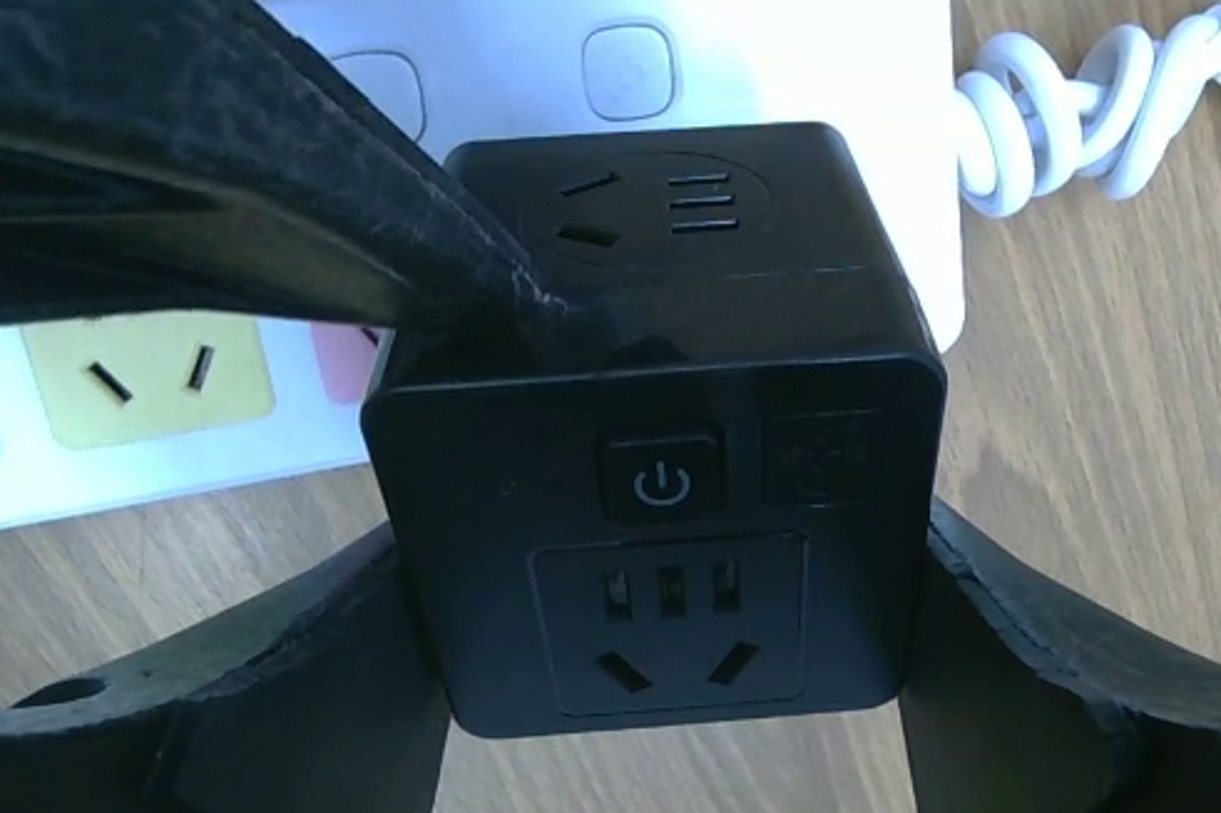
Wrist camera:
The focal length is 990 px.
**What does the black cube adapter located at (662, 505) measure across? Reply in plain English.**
From the image, the width of the black cube adapter located at (662, 505) is estimated at 5.9 centimetres.

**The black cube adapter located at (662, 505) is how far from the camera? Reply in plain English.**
From the lens, the black cube adapter located at (662, 505) is about 10.7 centimetres away.

